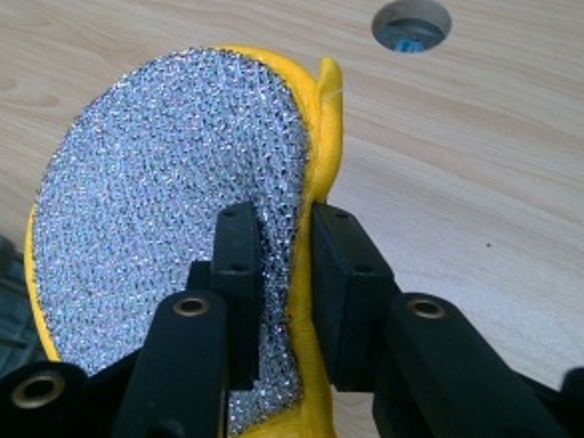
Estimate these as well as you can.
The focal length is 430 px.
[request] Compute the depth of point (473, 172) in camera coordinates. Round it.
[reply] ~25 cm.
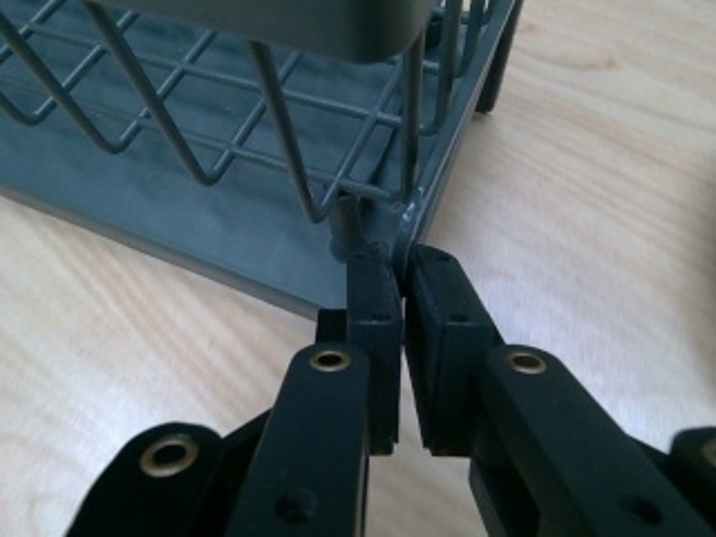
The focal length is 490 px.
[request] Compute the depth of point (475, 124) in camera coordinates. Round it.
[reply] ~17 cm.
